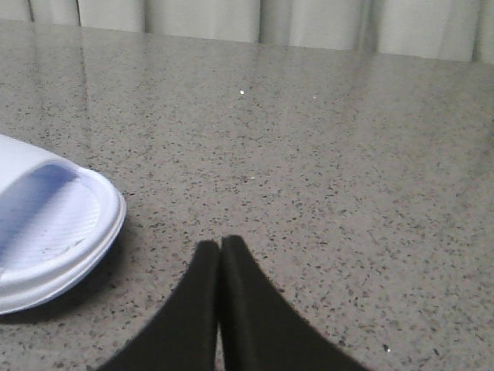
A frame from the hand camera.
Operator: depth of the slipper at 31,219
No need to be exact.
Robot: 20 centimeters
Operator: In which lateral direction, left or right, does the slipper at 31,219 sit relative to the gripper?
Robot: Left
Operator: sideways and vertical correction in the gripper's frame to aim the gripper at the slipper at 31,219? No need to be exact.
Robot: Left by 9 centimeters / down by 3 centimeters
